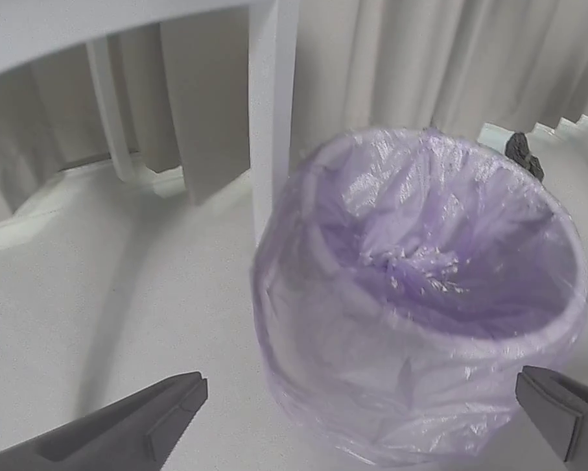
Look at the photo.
Which is at less depth: point (161, 91) or point (489, 451)? -> point (489, 451)
distance camera point (290, 440)
I need it in meters. -> 0.331
Point (157, 237) is how far from the camera (meters)? -> 0.522
Let me know whether point (59, 128) is farther from the camera than 0.4 meters. -> Yep.
Point (555, 100) to point (290, 440), how far (meters)? -> 1.041
Work out how far point (555, 100) is from the camera's viewpoint. I need it in meters. -> 0.731
What's the depth of point (296, 351) in this frame (meters)? -> 0.202
